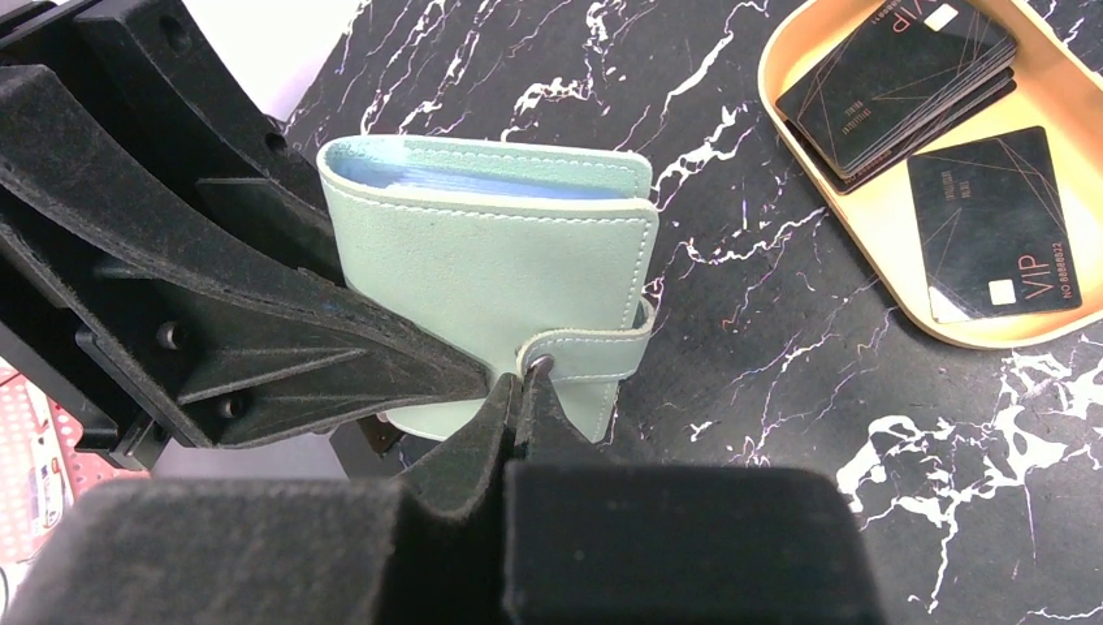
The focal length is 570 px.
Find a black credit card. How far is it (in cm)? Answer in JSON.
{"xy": [990, 215], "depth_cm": 26.0}
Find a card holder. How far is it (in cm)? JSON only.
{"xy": [496, 233], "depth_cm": 12.4}
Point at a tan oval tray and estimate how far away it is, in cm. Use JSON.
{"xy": [1055, 100], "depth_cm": 24.9}
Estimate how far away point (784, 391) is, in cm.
30.6
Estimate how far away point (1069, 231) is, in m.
0.245
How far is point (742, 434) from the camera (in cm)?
31.5
